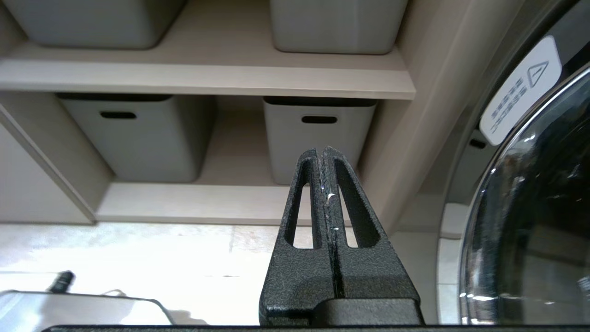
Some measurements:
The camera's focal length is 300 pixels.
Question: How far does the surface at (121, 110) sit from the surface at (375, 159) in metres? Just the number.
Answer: 0.580

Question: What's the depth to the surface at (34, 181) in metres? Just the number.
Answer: 0.642

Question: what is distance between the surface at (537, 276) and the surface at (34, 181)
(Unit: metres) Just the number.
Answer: 0.882

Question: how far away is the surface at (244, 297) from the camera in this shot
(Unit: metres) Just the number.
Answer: 0.695

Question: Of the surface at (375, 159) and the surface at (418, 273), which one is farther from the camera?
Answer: surface at (375, 159)

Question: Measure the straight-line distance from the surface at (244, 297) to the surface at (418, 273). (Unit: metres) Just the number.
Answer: 0.413

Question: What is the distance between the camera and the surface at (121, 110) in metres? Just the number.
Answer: 0.644

